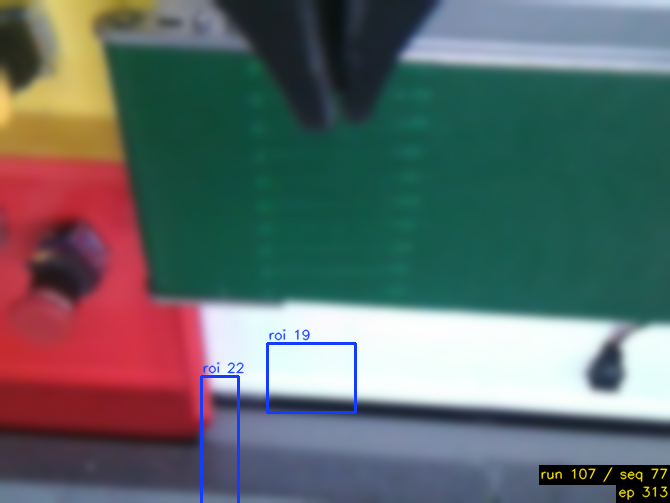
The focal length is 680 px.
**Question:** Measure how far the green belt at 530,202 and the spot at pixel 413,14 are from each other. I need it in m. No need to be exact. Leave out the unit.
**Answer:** 0.27

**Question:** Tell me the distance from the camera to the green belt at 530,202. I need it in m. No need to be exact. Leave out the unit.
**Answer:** 0.34

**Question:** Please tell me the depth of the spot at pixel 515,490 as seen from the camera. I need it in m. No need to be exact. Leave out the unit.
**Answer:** 0.49

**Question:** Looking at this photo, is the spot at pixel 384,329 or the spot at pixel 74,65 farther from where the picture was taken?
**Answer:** spot at pixel 384,329

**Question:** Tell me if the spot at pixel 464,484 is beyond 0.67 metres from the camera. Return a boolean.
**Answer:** false

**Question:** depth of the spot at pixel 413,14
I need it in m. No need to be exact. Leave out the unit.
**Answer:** 0.08

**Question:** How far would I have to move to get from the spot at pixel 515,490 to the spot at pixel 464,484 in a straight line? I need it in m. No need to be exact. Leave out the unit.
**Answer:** 0.04

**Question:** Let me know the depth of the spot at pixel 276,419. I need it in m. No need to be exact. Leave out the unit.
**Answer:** 0.55

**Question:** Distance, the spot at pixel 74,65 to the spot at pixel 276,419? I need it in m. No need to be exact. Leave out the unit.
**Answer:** 0.31

